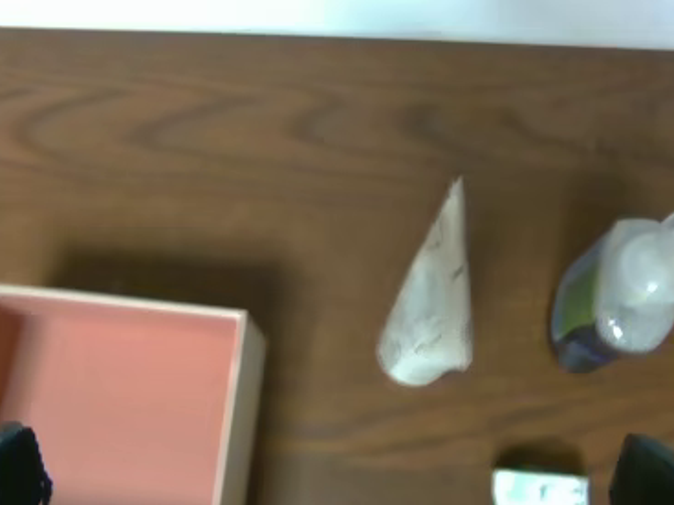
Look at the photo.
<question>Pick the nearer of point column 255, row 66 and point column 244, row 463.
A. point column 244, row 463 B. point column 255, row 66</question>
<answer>A</answer>
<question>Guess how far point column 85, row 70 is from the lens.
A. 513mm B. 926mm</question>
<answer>A</answer>
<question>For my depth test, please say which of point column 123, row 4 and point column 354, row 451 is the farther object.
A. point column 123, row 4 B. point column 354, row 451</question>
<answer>A</answer>
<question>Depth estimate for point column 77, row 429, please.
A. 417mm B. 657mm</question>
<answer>A</answer>
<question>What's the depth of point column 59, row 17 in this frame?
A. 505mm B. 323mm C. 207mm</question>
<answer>A</answer>
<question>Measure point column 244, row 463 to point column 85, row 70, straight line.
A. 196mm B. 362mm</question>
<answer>B</answer>
